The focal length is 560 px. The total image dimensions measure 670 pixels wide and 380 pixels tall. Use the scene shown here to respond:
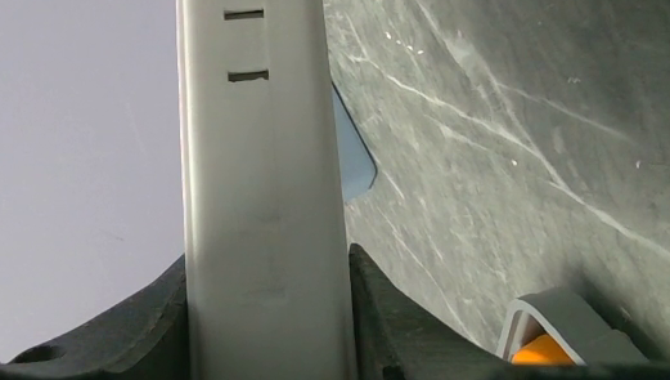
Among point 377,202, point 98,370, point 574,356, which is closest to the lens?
point 98,370

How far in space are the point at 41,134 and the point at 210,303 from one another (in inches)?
21.84

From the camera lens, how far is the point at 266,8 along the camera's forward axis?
0.109 meters

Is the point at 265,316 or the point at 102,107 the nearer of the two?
the point at 265,316

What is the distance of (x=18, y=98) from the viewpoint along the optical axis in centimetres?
55.4

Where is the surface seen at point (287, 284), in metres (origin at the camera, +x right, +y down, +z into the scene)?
(-0.009, 0.017, 0.099)

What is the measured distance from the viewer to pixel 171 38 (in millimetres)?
596

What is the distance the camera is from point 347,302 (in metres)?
0.102

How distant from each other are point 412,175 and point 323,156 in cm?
20.7

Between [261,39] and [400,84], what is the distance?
17.4cm

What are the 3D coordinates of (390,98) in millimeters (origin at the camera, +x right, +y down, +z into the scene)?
(29, -48, 294)

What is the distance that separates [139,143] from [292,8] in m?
0.534

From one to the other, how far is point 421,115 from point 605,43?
123 millimetres

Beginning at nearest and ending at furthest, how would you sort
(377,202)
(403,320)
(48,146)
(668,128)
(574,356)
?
(403,320), (668,128), (574,356), (377,202), (48,146)

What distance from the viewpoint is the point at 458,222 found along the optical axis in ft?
0.897

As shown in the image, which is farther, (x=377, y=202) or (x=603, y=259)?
(x=377, y=202)

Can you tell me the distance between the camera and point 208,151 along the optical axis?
0.103 meters

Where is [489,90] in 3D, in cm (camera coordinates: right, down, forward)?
(5.6, -3.6, 20.5)

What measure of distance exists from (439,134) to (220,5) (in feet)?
0.541

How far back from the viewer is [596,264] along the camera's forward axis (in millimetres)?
187

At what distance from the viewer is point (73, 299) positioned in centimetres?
60.2

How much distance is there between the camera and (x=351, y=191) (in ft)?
1.198

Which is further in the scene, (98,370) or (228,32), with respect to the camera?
(228,32)
